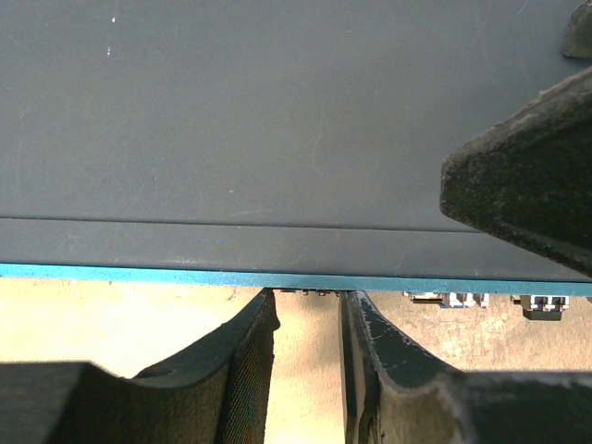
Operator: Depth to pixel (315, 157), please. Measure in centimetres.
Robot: 14 cm
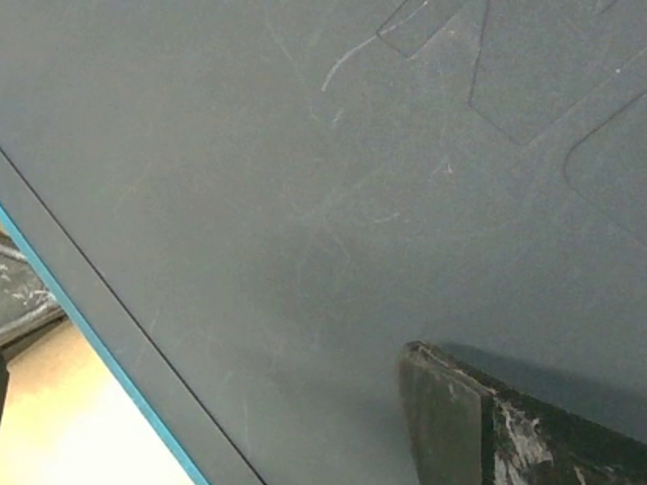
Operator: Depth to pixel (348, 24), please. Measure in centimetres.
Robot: 18 cm
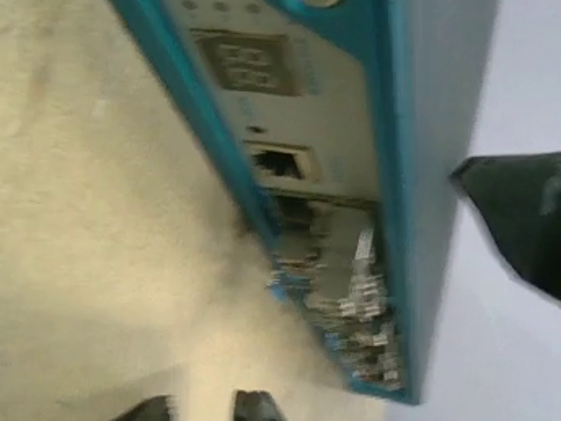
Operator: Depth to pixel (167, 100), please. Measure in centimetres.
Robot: 13 cm
